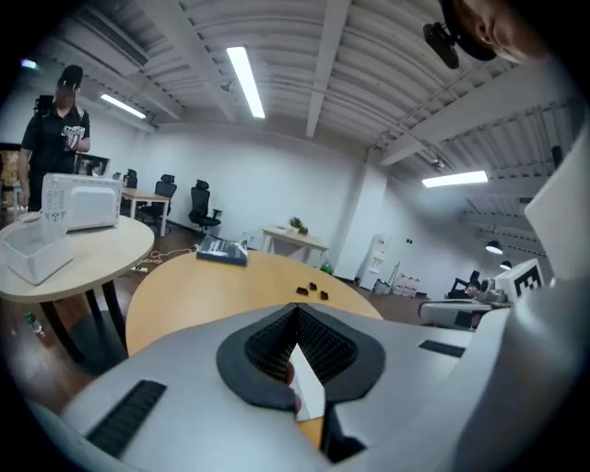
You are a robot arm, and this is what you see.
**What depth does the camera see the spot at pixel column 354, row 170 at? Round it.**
Roughly 9 ft

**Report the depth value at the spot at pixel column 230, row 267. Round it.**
Roughly 2 ft

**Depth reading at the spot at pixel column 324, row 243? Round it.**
Roughly 10 ft

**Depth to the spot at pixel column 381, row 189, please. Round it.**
Roughly 9 ft

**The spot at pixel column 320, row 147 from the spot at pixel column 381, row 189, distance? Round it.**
Roughly 5 ft

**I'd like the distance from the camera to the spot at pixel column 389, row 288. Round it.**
Roughly 10 ft

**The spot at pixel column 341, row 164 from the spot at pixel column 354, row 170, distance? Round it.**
Roughly 1 ft

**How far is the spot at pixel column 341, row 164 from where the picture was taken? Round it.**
Roughly 9 ft

